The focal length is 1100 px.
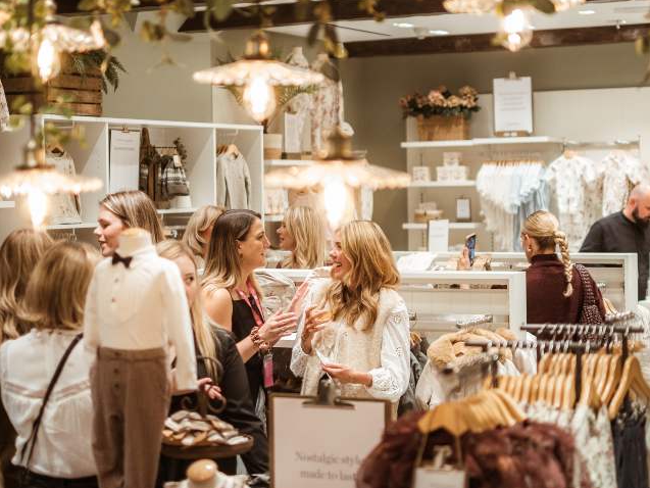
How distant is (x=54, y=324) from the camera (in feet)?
10.2

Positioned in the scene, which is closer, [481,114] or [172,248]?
[172,248]

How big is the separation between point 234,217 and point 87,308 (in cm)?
197

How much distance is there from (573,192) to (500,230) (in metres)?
0.88

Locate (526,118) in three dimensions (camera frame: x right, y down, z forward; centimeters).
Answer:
(217, -135, 1188)

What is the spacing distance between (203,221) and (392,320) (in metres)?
1.87

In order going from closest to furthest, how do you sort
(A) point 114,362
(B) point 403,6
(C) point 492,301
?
(A) point 114,362 < (C) point 492,301 < (B) point 403,6

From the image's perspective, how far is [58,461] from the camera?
3.04 m

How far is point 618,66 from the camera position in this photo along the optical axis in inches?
462

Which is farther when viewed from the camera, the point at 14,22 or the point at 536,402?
the point at 536,402

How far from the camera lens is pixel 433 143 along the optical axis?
12.0 meters

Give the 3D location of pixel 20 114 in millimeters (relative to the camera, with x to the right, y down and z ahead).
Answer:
(-558, -237, 2022)

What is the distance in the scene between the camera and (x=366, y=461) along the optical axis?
7.51 feet

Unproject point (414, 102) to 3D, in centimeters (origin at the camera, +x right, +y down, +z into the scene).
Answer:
(98, -154, 1201)

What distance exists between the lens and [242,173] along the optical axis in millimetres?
9113

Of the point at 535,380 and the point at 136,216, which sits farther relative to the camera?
the point at 136,216

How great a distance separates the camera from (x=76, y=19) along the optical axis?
1.82 metres

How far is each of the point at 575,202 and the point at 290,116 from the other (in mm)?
3118

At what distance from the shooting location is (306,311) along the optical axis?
4273 millimetres

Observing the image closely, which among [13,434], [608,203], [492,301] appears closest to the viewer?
[13,434]

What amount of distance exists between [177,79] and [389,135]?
399cm

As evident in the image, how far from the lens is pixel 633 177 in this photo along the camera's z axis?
11.2m

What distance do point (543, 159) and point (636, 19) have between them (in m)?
2.07
